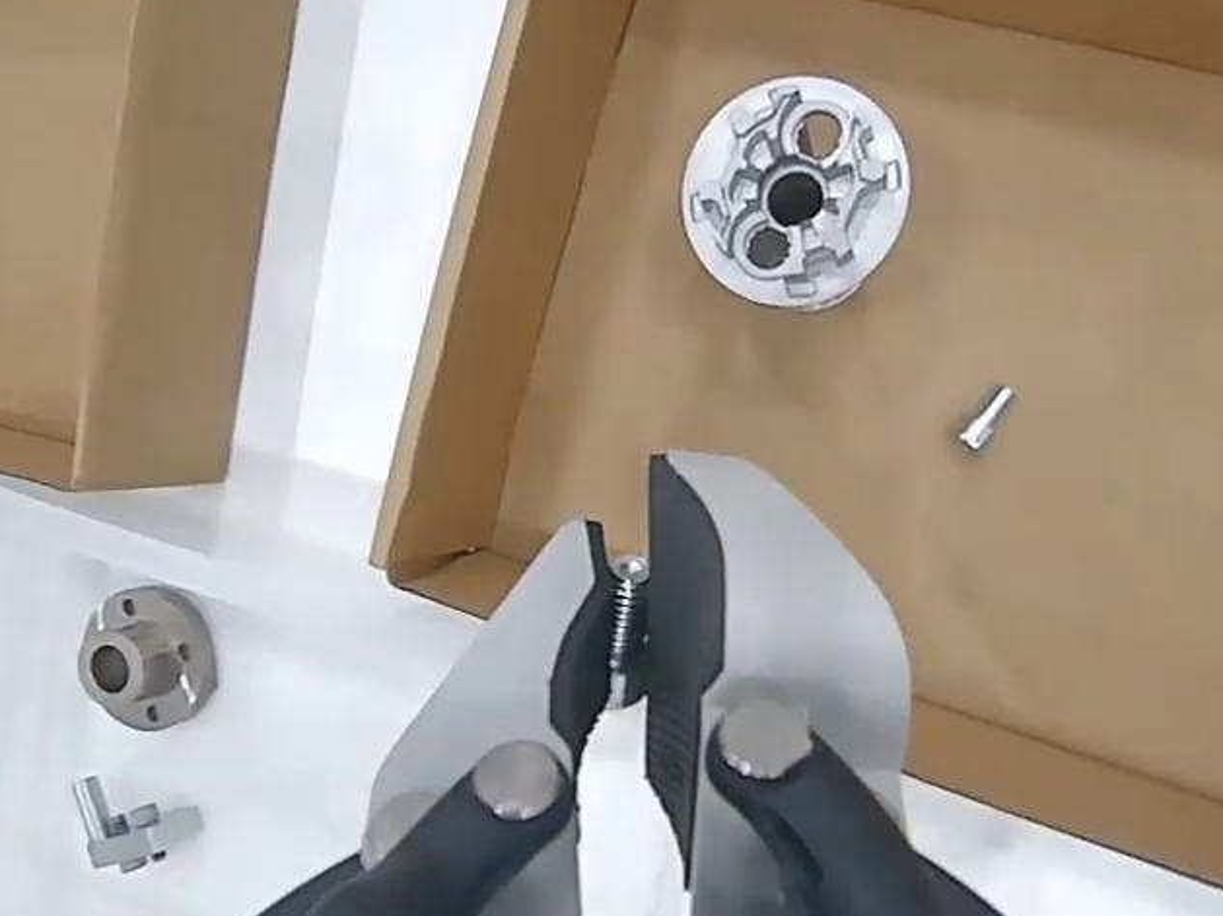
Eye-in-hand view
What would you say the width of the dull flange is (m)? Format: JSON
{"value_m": 0.050}
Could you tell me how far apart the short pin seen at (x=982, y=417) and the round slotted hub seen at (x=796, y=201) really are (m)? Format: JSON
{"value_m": 0.091}
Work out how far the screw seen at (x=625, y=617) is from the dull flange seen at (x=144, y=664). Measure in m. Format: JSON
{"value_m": 0.299}
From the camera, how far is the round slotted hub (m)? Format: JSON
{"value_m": 0.250}
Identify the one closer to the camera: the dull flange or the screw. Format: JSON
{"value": "screw"}
